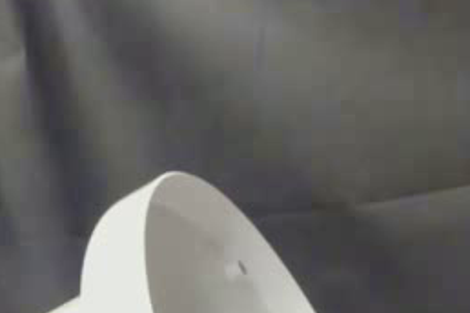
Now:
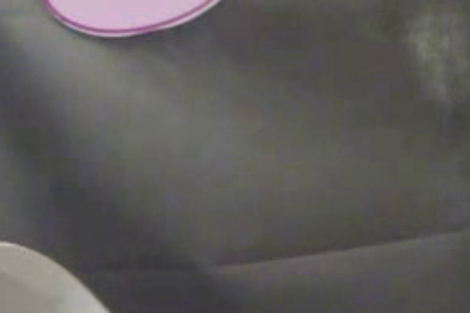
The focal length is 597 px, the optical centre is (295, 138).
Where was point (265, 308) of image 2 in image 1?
[412, 245]
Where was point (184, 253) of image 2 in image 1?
[330, 191]
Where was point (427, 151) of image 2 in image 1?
out of view
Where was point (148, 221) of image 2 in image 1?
[292, 159]
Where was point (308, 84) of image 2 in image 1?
[446, 15]
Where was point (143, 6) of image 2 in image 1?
out of view
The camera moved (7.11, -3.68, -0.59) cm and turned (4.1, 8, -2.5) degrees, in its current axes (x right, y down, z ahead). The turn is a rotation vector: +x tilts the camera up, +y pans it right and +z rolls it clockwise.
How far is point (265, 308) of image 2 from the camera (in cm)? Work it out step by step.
Match in image 1: (412, 245)
Lens distortion: too large to triangulate
Estimated depth ≈ 69.3 cm
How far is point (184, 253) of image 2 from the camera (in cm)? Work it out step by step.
Match in image 1: (330, 191)
Lens distortion: too large to triangulate
Estimated depth ≈ 68.7 cm
